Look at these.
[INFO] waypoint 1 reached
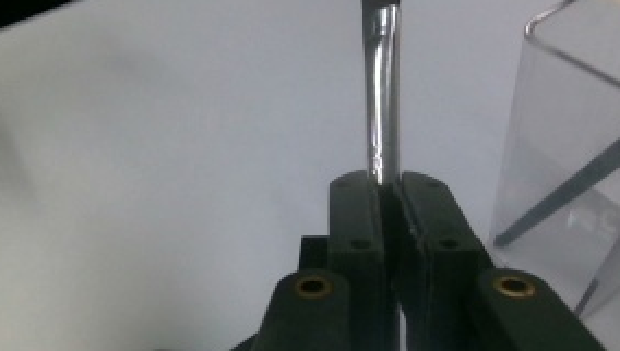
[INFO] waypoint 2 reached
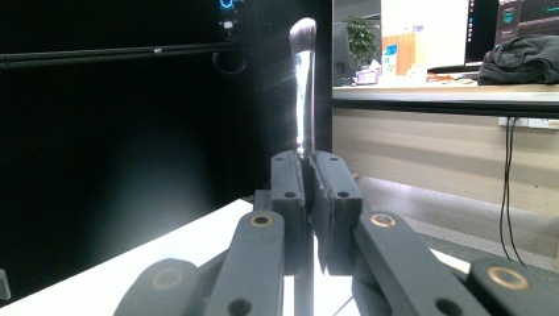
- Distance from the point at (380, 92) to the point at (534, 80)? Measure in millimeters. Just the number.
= 511
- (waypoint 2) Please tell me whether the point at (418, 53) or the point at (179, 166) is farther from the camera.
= point at (418, 53)
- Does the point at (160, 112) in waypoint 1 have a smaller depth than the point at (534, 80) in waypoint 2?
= yes
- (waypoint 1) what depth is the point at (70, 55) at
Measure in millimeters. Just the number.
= 340
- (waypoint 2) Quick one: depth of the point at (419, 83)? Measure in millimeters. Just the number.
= 1305
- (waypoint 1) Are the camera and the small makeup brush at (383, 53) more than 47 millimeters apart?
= yes
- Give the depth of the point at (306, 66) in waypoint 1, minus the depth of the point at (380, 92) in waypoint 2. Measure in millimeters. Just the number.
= -944
